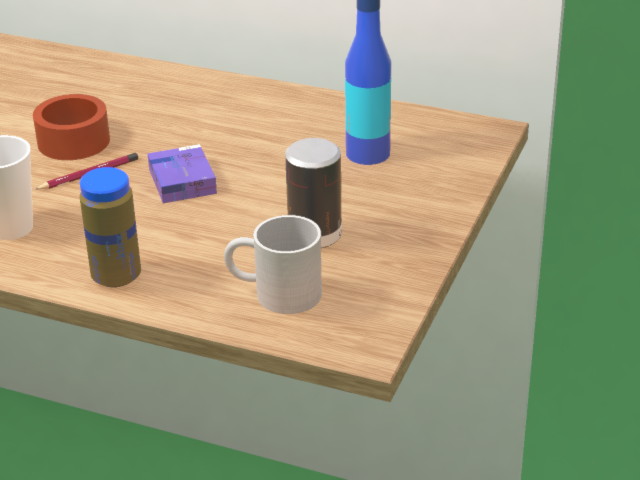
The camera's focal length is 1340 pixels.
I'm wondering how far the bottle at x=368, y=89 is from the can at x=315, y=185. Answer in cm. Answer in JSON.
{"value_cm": 21}

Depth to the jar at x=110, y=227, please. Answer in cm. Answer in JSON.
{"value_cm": 152}

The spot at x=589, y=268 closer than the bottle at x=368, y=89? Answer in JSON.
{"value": false}

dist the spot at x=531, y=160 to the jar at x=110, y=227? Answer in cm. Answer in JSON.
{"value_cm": 77}

